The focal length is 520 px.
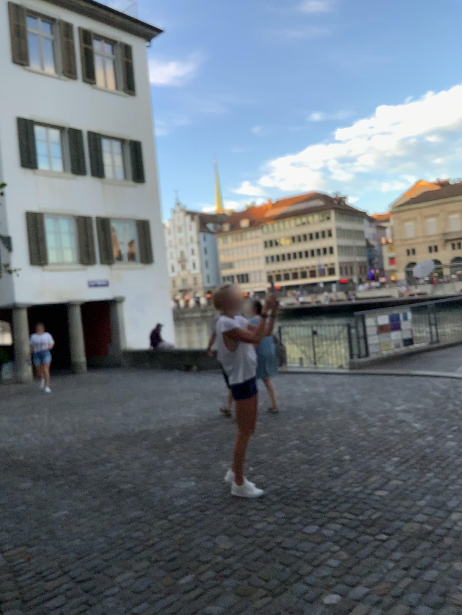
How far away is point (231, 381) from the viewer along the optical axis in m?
3.96

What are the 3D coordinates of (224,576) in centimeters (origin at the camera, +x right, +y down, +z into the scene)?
(-3, 151, 284)

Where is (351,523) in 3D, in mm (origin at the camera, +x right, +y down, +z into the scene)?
(780, 1435, 3340)

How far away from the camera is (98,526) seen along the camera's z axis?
12.1ft

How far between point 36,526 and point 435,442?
11.8 ft

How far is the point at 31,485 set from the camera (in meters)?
4.78

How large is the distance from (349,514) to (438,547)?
0.65 meters

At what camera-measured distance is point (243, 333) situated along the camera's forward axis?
3.84 metres

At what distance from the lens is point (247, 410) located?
394cm

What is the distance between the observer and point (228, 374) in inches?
156

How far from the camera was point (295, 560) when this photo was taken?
9.66 ft

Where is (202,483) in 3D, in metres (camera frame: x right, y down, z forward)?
(-0.23, 1.51, 4.30)

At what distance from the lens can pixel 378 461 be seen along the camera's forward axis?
4520 millimetres

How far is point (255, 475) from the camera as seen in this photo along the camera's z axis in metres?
4.31
